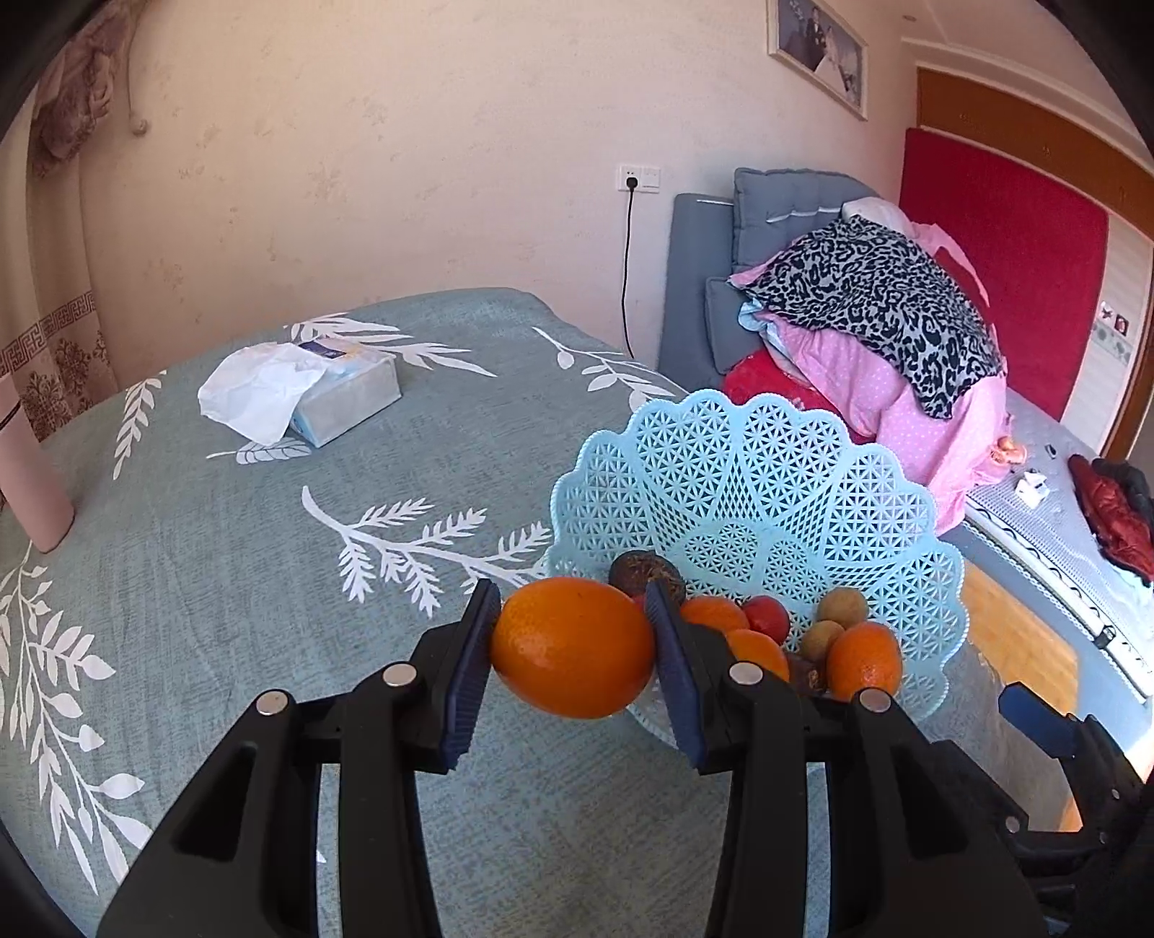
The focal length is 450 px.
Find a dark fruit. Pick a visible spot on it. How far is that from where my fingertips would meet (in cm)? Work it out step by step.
Where the fingertips would meet: pixel (571, 592), depth ≈ 13.1 cm
Dark fruit: pixel (635, 568), depth ≈ 20.1 cm
Forward = object depth − fingertip depth = 20.1 − 13.1 = 7.0 cm
Right of the fingertips ≈ 2.9 cm
Down from the fingertips ≈ 0.8 cm
Total distance = √(forward² + right² + down²) = √(7.0² + 2.9² + 0.8²) = 7.6 cm
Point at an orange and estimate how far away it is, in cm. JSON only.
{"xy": [570, 646], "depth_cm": 9.4}
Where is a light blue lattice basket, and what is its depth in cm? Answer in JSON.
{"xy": [759, 496], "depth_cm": 26.0}
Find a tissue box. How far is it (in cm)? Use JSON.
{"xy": [358, 385], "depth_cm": 31.4}
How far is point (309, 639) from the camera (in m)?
0.187
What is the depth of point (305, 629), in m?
0.191
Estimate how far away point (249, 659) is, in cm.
17.1
